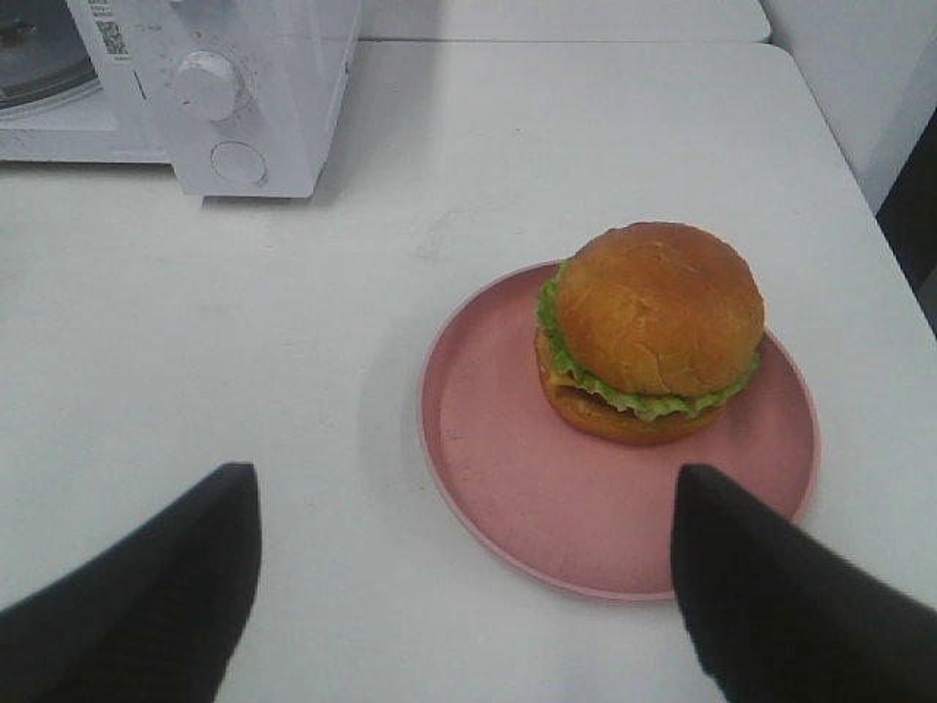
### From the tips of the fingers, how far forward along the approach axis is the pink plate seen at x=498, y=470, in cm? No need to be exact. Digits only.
23

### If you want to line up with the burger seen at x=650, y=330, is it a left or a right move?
right

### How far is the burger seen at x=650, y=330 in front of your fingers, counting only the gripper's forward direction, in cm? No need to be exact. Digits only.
21

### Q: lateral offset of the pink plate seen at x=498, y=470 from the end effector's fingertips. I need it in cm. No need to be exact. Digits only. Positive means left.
-2

